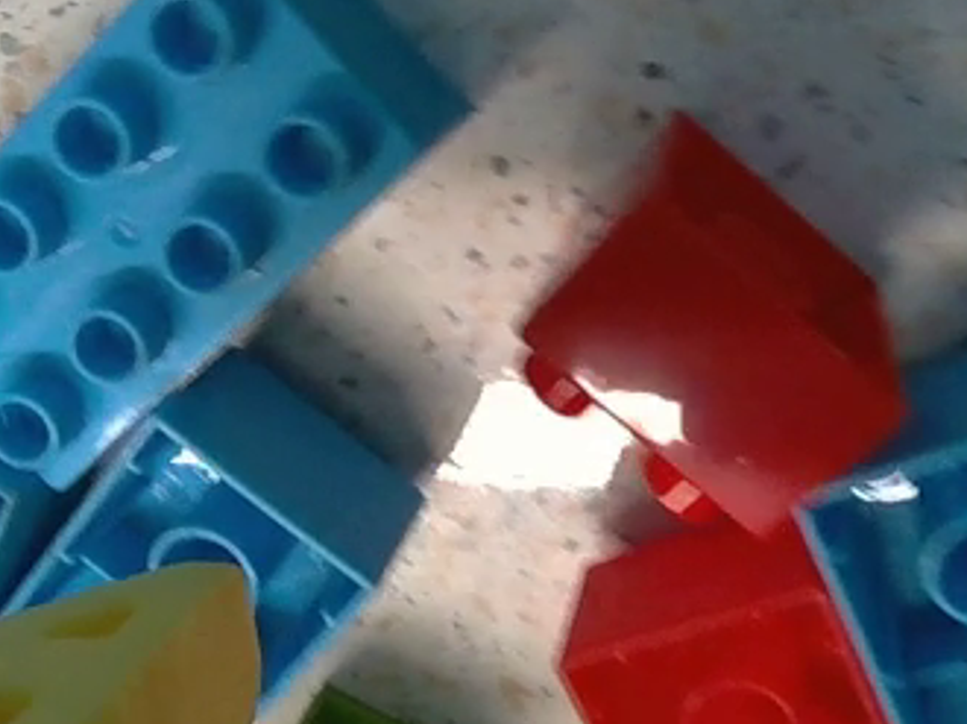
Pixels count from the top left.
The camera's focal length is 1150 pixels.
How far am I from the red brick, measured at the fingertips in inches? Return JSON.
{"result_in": 1.0}
